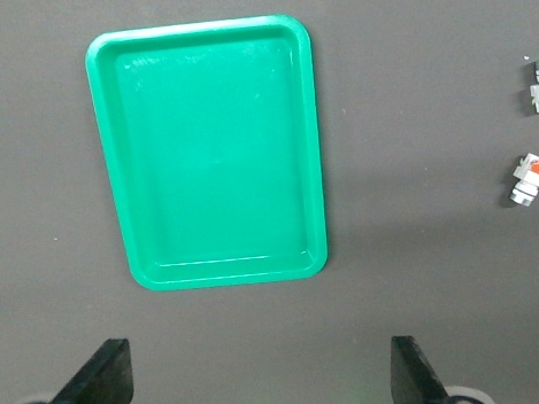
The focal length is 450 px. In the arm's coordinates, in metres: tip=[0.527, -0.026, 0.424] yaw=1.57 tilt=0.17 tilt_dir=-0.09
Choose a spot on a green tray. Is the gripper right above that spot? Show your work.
Green tray: pixel (203, 107)
Spot straight below the gripper: (287, 163)
Error right in the picture ≈ -0.103 m
Error up in the picture ≈ 0.075 m
Picture right, in the arm's axes = (cos(yaw), sin(yaw)) = (cos(1.57), sin(1.57)) = (0.001, 1.000)
Picture up, in the arm's axes = (-sin(yaw), cos(yaw)) = (-1.000, 0.001)
Move = error right · picture right + error up · picture up = -0.103 · (0.001, 1.000) + 0.075 · (-1.000, 0.001) = (-0.075, -0.103) m
New position = tip + move = (0.527, -0.026) + (-0.075, -0.103) = (0.452, -0.129) m
Distance to move = √((-0.075)² + (-0.103)²) = 0.127 m
Lined up (within 0.02 m)? 0.127 ≥ 0.02, so no
